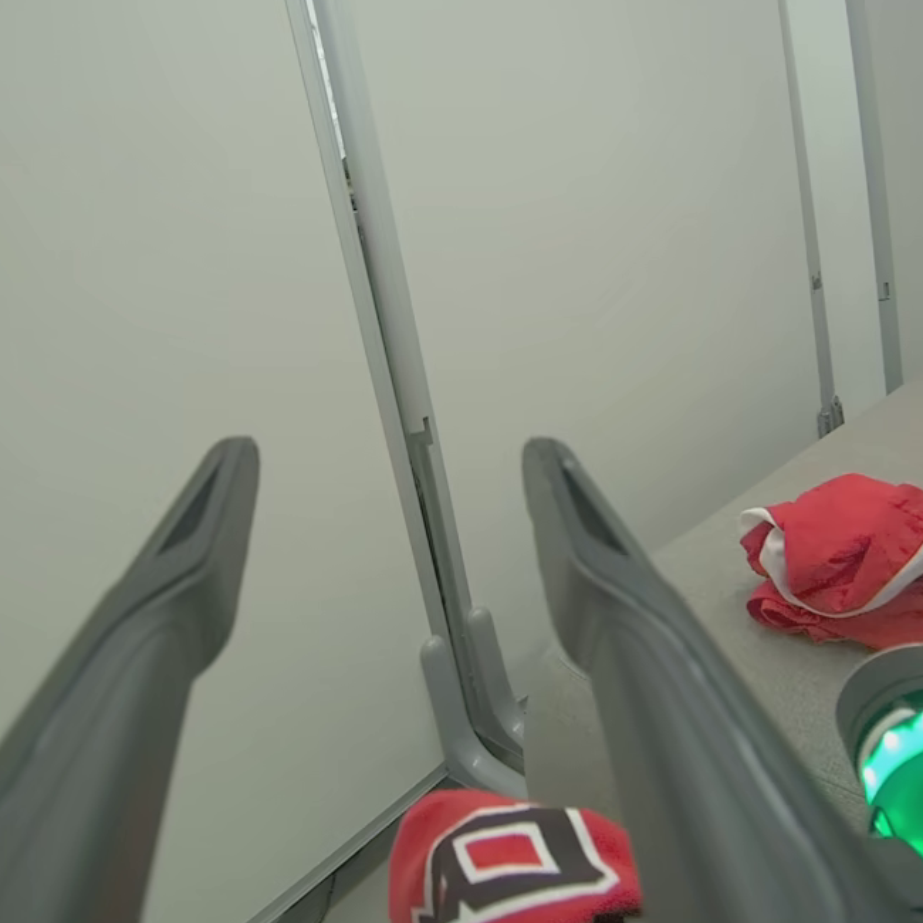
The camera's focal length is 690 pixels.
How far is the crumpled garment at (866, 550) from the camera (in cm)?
46.7
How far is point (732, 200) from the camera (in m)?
1.221
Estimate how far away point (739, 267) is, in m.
1.253
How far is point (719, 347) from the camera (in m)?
1.226
